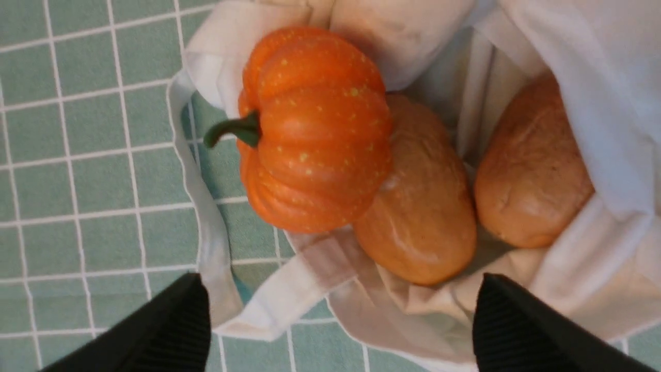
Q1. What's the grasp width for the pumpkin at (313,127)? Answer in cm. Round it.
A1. ~8 cm

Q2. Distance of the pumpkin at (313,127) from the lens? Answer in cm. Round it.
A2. ~17 cm

